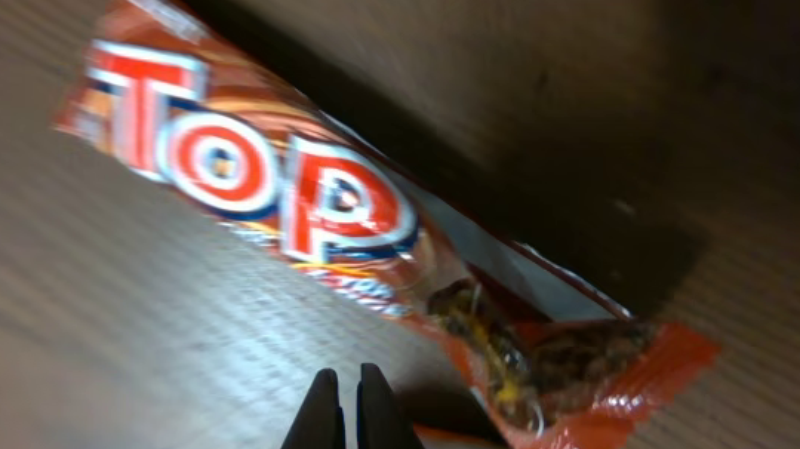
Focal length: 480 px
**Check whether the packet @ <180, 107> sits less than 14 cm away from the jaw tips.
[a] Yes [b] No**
a

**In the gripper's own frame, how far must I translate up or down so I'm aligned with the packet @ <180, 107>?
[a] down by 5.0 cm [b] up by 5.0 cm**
b

